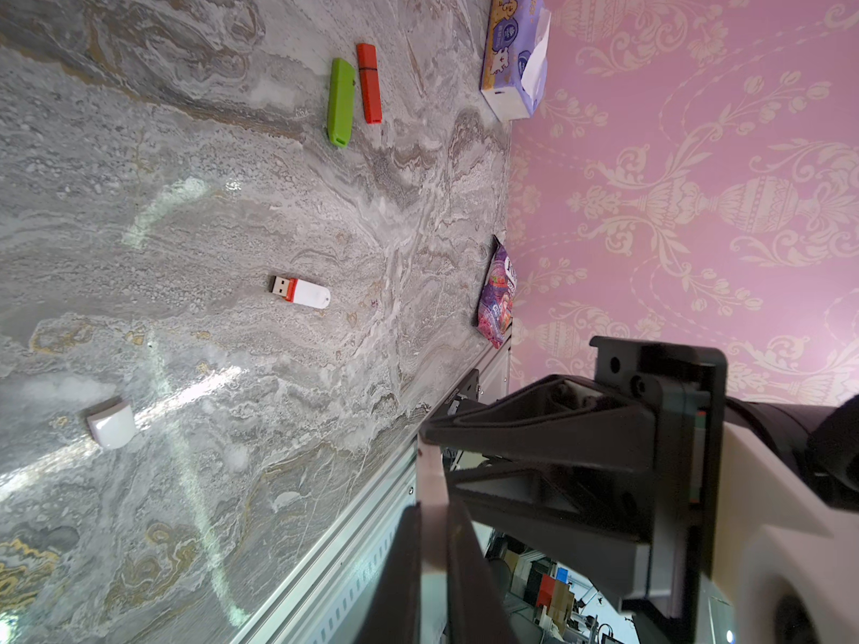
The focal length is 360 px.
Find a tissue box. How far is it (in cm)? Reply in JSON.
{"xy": [519, 21], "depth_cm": 47.3}
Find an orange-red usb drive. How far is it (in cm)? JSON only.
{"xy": [365, 50], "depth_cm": 29.7}
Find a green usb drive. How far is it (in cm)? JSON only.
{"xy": [340, 101], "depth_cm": 28.0}
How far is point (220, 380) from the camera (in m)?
0.238
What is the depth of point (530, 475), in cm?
15.2
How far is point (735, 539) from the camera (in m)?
0.110
